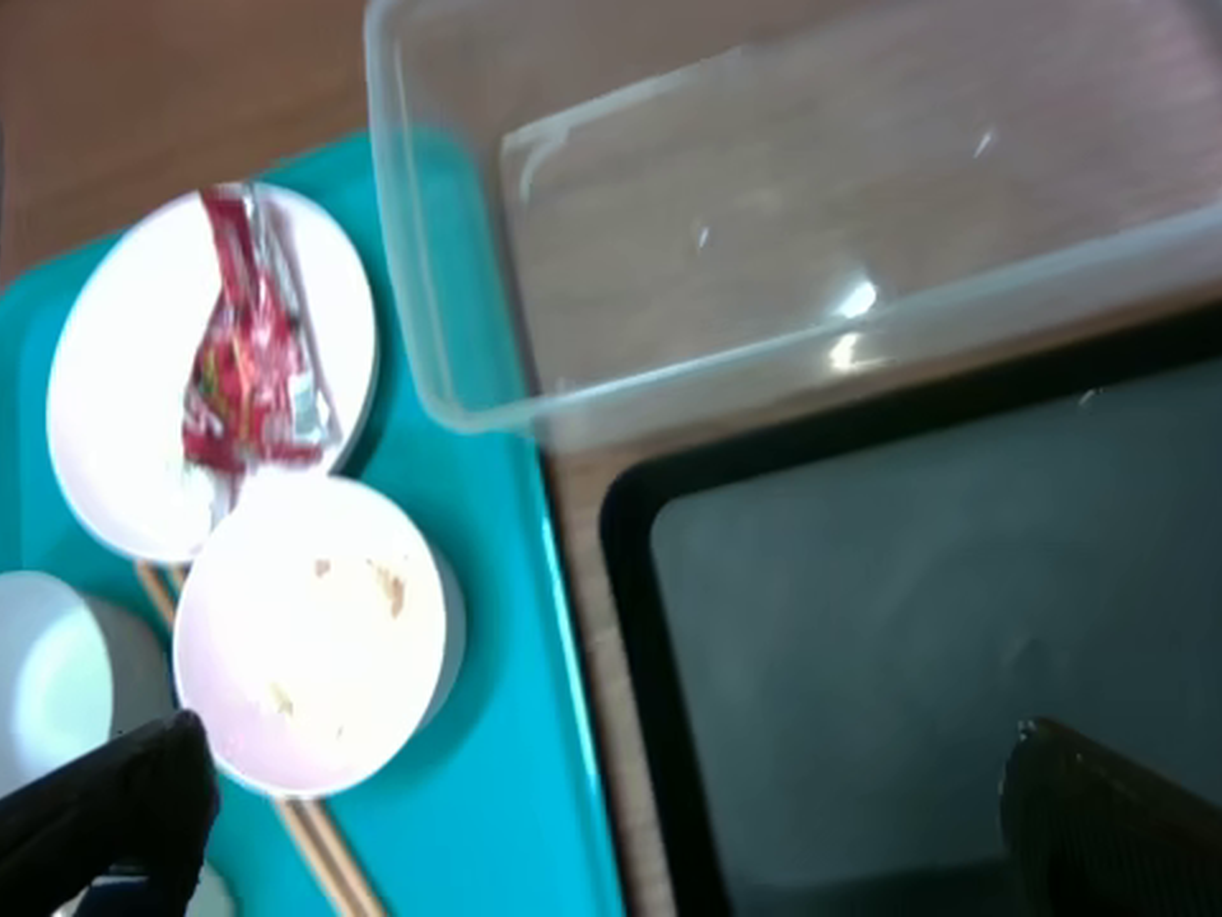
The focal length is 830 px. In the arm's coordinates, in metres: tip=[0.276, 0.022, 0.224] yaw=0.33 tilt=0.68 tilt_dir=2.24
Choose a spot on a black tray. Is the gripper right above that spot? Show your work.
Black tray: at (1019, 612)
Where the gripper would land: (761, 668)
Gap right in the image ≈ 0.092 m
Gap up in the image ≈ 0.020 m
Image right, in the arm's axes = (cos(yaw), sin(yaw)) = (cos(0.33), sin(0.33)) = (0.946, 0.324)
Image up, in the arm's axes = (-sin(yaw), cos(yaw)) = (-0.324, 0.946)
Move = gap right * image right + gap up * image up = 0.092 * (0.946, 0.324) + 0.020 * (-0.324, 0.946) = (0.081, 0.049) m
New position = tip + move = (0.276, 0.022) + (0.081, 0.049) = (0.357, 0.071) m
Length of the move = sqrt(0.081^2 + 0.049^2) = 0.095 m
Lined up (within 0.02 m)? 0.095 >= 0.02, so no
